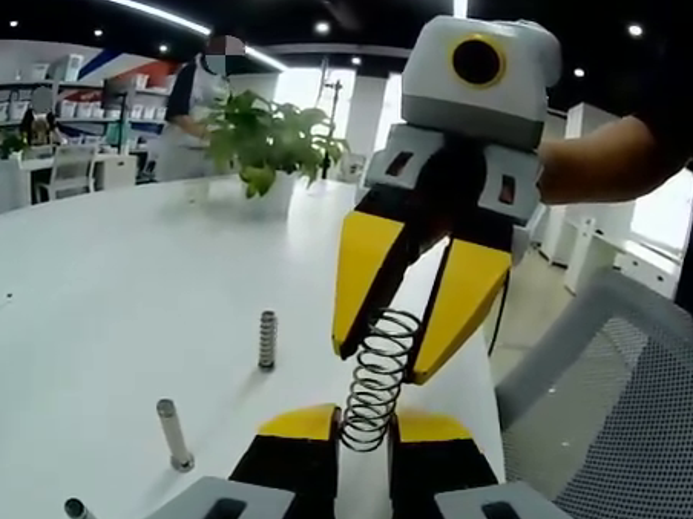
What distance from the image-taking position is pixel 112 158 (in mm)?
2326

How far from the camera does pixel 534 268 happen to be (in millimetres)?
3829

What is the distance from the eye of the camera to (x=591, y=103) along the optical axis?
3.663 m

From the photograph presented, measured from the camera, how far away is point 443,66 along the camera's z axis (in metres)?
0.131

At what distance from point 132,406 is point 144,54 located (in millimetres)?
5872

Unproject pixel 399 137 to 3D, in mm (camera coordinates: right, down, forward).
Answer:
(26, -63, 157)

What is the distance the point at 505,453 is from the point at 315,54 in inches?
232.89

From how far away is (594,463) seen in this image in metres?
0.158

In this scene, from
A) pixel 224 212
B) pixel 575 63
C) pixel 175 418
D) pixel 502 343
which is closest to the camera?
pixel 175 418

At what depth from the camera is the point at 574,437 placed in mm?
197

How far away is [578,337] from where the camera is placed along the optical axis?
23.9cm

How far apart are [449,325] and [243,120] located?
794 millimetres

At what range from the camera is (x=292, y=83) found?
490.3cm

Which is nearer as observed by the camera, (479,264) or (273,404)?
(479,264)

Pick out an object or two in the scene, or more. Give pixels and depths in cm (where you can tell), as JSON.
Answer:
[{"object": "potted plant", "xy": [272, 138], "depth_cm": 74.5}, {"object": "mesh chair", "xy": [640, 395]}]

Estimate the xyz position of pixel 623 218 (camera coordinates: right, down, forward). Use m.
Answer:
(3.642, -0.548, 3.115)

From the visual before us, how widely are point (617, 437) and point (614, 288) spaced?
133 millimetres

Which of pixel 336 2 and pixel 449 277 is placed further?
pixel 336 2
